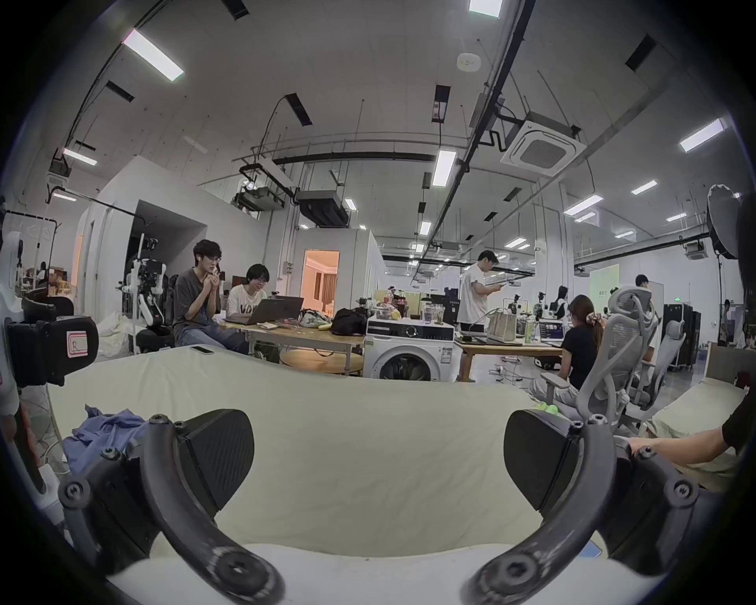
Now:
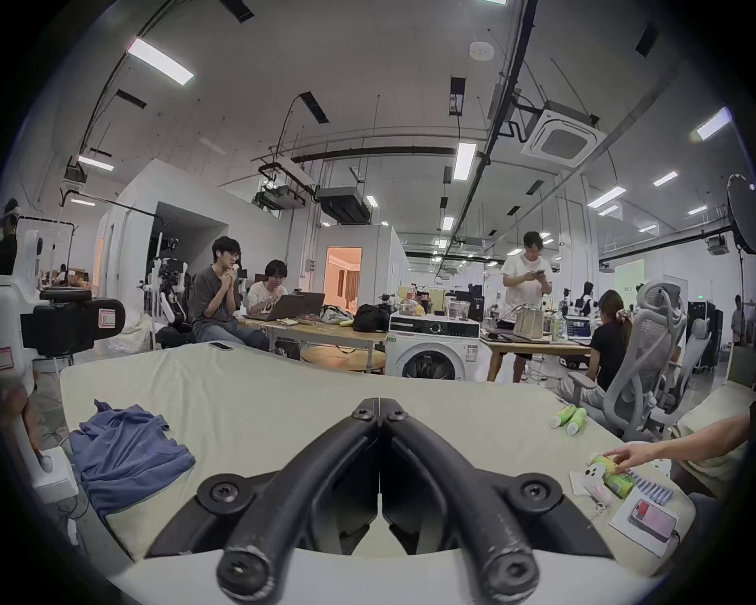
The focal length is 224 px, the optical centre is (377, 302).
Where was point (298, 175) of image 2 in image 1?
[279, 177]
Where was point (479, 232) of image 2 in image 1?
[456, 237]
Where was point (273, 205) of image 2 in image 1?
[252, 207]
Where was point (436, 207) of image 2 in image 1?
[414, 212]
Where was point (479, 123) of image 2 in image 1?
[461, 131]
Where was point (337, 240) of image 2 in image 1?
[315, 242]
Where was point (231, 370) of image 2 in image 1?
[214, 374]
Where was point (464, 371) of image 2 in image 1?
[439, 372]
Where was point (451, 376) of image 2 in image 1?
[427, 377]
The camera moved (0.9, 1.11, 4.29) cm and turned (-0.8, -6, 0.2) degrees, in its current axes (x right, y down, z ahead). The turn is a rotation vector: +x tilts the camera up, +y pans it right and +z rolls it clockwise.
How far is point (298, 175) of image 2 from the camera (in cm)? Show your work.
Same point in image 1: (279, 177)
Lens distortion: too large to triangulate
Estimated depth ≈ 405.9 cm
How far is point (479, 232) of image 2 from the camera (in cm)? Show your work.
Same point in image 1: (456, 237)
Lens distortion: too large to triangulate
Estimated depth ≈ 801.9 cm
